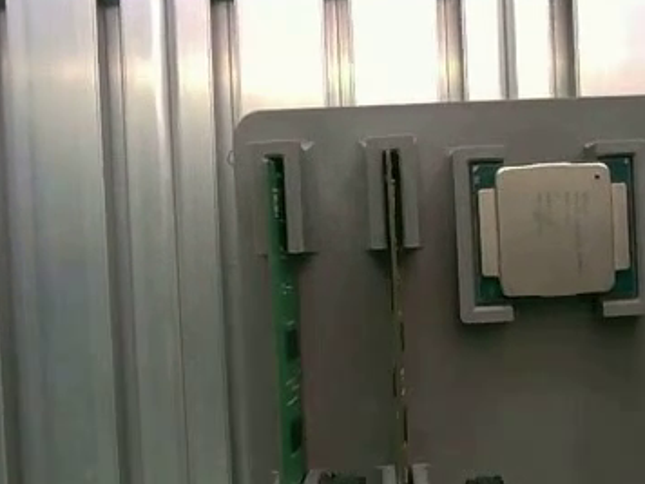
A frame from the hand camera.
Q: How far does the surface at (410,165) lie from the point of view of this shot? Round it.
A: 22 cm
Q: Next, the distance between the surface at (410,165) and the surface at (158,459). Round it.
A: 14 cm
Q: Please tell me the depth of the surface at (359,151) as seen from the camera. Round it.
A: 25 cm
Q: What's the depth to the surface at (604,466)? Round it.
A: 24 cm
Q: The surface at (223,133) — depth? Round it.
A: 26 cm
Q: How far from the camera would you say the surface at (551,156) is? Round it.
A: 24 cm
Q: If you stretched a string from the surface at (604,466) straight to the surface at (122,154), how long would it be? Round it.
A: 20 cm
